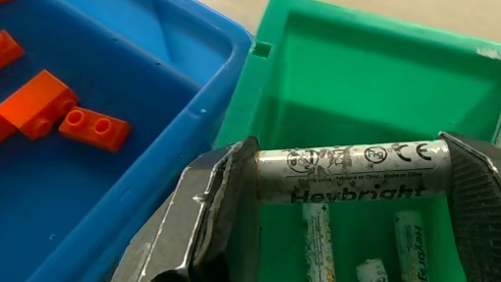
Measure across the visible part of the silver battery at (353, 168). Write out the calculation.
True size ≈ 1.3 cm
Endpoints: (352, 146), (355, 200)
Apparent size = √((355 − 352)² + (200 − 146)²) = 54 px
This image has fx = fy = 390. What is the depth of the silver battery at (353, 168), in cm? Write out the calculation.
Depth = focal length × true size ÷ apparent size = 390 × 1.3 ÷ 54 = 9.4 cm
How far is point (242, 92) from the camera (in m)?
0.152
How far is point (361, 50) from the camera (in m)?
0.171
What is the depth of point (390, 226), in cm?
19.2
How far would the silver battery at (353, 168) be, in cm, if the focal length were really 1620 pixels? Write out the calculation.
Depth = focal length × true size ÷ apparent size = 1620 × 1.3 ÷ 54 = 39.0 cm
